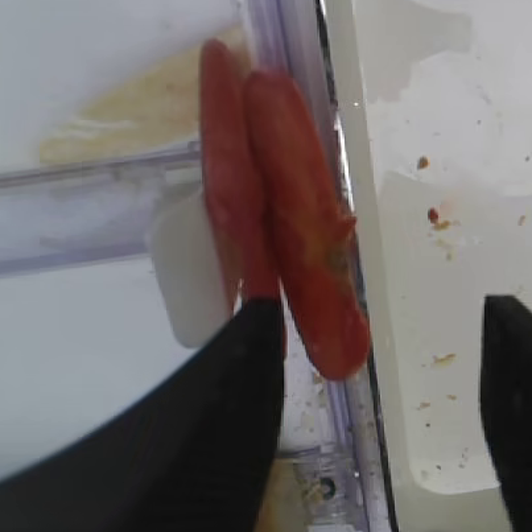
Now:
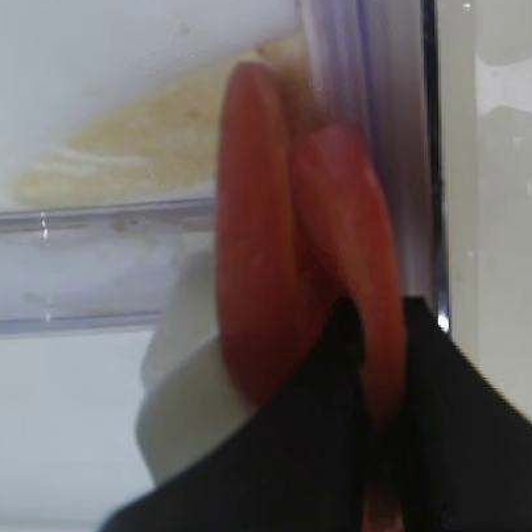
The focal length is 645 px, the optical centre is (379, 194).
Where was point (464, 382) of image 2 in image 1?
on the gripper
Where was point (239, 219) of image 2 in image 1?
[209, 123]
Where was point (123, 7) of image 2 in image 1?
[123, 12]
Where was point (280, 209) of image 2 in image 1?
[234, 116]
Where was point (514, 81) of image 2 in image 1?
[382, 51]
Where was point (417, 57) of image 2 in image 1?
[318, 37]
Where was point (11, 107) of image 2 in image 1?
[42, 87]
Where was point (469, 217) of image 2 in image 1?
[365, 151]
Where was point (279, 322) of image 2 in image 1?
[237, 184]
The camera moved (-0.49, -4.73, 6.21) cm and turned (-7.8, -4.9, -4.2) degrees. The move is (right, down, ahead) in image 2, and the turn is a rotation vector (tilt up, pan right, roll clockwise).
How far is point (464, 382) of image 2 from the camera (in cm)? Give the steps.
Same point in image 1: it moves with the camera, so can't triangulate
Depth by eye ≈ 8.5 cm
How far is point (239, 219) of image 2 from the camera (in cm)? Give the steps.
Same point in image 1: (209, 123)
Lens distortion: small
With the camera's turn undone = (209, 123) rotated by (7.8, 4.9, 4.2) degrees = (272, 24)
Shift in y = 24 - 219 = -195 px
Pixels from centre = 24 - 194 = -170 px
Depth = (focal length × move down - pixels from centre × move ahead) / shift = (645 × (-4.73) - (-170) × 6.21) / (-195) = (-3050.85 - (-1055.7)) / (-195) = -1995.15 / (-195) = 10.2 cm
